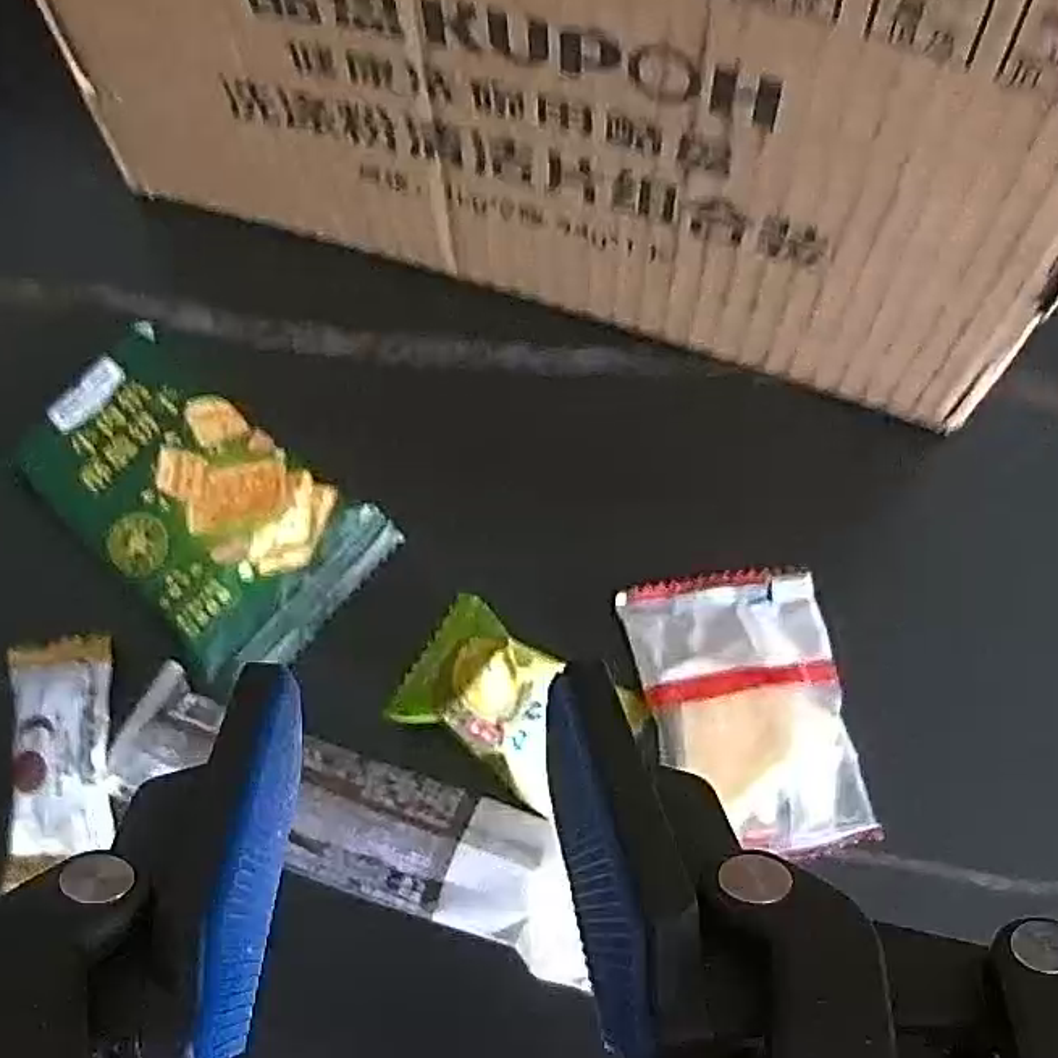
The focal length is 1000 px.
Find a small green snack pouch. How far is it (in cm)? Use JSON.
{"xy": [241, 546], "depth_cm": 21.1}
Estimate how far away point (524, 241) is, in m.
0.220
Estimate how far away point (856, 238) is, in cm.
17.2
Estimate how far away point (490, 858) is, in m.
0.170
